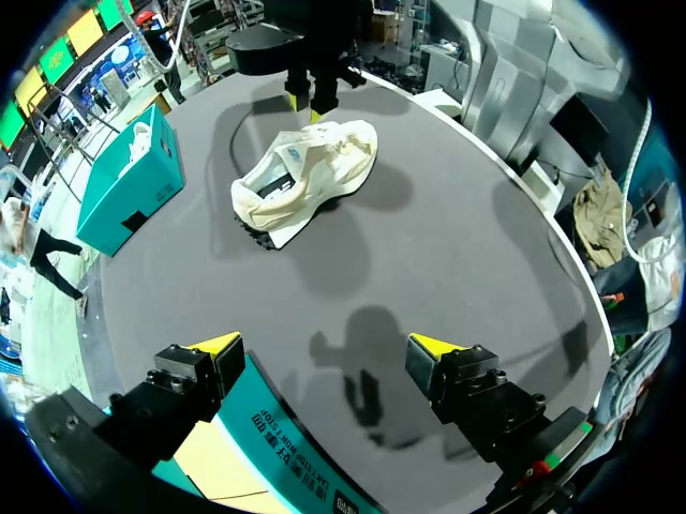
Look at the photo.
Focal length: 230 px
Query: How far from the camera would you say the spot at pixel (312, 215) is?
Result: Its depth is about 0.365 m.
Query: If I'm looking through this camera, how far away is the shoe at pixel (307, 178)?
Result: It's 0.297 m away.
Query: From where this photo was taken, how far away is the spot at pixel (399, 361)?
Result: Maybe 0.275 m.
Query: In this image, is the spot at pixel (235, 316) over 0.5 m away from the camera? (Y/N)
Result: N
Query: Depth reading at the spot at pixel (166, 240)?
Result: Looks like 0.375 m.
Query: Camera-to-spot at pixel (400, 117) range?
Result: The spot at pixel (400, 117) sits about 0.453 m away.
